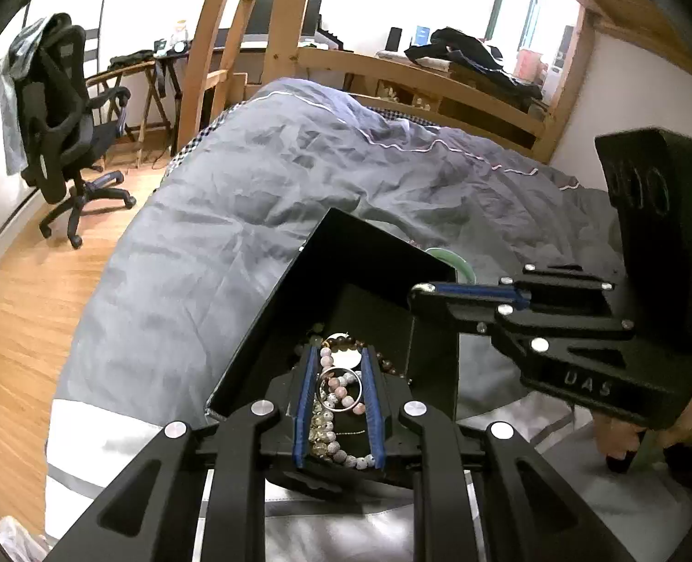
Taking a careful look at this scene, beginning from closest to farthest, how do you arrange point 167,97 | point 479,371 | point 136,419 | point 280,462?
point 280,462 < point 136,419 < point 479,371 < point 167,97

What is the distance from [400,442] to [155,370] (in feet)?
0.447

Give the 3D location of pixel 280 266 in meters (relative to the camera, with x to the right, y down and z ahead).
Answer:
(-0.056, -0.012, 0.241)

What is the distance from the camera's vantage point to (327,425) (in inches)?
6.40

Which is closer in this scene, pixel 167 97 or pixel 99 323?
pixel 99 323

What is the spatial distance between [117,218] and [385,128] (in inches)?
50.18

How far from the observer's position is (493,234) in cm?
36.0

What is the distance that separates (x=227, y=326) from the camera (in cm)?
17.1

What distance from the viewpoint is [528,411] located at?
0.664 feet

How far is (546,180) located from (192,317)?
31.25 inches

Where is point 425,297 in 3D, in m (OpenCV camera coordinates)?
(0.040, 0.008, 0.138)

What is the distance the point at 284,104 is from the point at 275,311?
1.197ft

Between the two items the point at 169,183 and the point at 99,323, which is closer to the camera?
the point at 99,323

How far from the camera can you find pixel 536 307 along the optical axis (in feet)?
0.419

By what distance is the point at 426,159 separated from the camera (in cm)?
47.7

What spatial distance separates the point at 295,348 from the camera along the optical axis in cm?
19.6

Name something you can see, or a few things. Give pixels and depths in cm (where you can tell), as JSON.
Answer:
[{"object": "grey duvet", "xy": [260, 189], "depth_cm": 26.8}, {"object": "black open box", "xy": [366, 263], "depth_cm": 24.1}, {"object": "thin silver ring", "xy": [339, 388]}]

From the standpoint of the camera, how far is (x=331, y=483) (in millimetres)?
110
